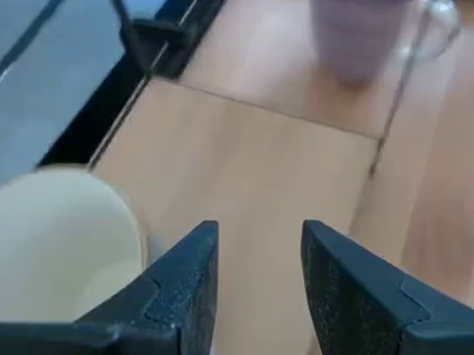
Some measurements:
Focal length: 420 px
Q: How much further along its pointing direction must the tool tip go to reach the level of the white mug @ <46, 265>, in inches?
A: Something like 2.1 in.
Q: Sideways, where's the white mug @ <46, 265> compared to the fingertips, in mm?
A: From here, 82 mm left.
